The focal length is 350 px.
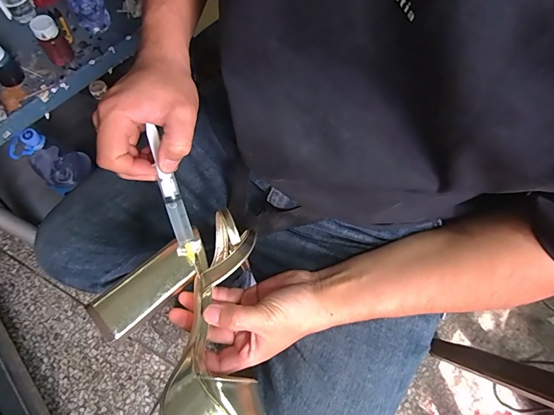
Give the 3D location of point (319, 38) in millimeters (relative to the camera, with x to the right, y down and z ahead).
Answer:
(31, -126, 262)

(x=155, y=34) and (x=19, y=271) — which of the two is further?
(x=19, y=271)

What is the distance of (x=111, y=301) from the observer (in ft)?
1.090

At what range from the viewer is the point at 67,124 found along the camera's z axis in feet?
3.123

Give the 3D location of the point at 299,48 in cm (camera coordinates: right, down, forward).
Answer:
(1.7, -12.4, 27.5)

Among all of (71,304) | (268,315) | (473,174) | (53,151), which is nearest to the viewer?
(473,174)

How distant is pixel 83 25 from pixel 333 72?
0.560 m

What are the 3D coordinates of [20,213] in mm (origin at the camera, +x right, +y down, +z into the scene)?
(-659, 17, 865)

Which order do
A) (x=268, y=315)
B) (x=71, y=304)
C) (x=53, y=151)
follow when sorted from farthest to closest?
1. (x=71, y=304)
2. (x=53, y=151)
3. (x=268, y=315)

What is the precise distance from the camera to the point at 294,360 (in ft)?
1.265

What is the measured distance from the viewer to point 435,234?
361 millimetres

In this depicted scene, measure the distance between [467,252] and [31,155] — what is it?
2.485 feet

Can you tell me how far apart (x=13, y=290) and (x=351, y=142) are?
3.363 feet

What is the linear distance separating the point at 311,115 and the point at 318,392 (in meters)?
0.275

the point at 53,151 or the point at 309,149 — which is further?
the point at 53,151

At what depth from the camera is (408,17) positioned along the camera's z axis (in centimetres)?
21.3

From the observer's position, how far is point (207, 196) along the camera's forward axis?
1.482ft

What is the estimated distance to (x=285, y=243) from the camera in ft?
1.400

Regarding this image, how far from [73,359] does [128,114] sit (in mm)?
817

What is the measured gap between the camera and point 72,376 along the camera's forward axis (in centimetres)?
84.7

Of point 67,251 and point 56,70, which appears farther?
point 56,70

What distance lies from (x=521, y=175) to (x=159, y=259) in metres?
0.313

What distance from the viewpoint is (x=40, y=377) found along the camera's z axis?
0.839 metres
